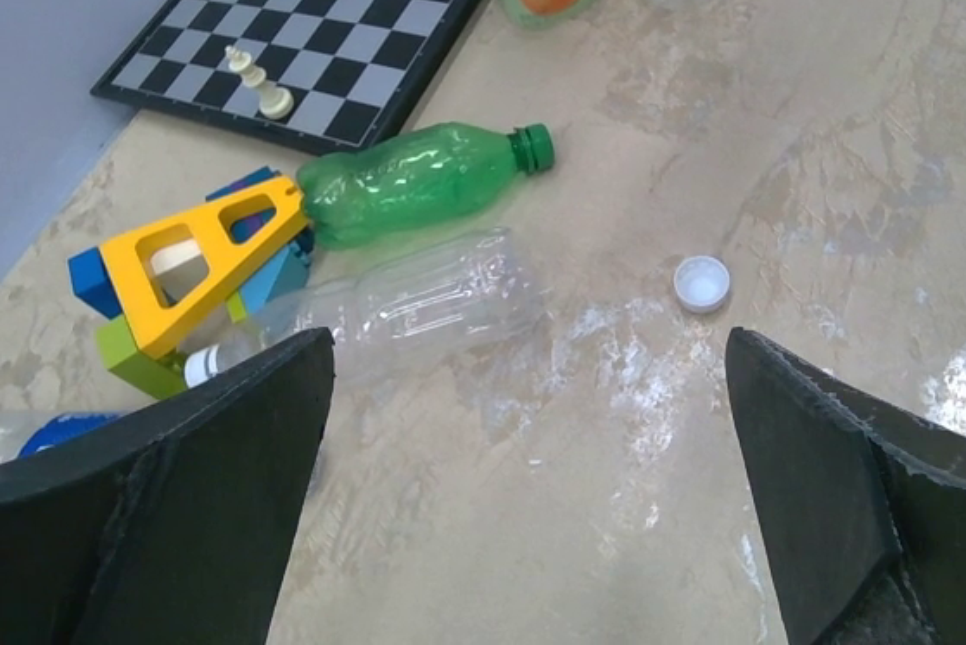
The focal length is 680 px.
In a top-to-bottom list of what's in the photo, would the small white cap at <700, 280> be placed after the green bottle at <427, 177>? Yes
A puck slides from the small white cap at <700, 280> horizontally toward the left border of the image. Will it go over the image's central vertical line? Yes
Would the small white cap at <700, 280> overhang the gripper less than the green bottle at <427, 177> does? Yes
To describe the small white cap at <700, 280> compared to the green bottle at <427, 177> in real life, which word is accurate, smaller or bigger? Smaller
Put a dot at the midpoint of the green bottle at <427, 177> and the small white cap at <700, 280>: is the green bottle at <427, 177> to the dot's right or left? Left
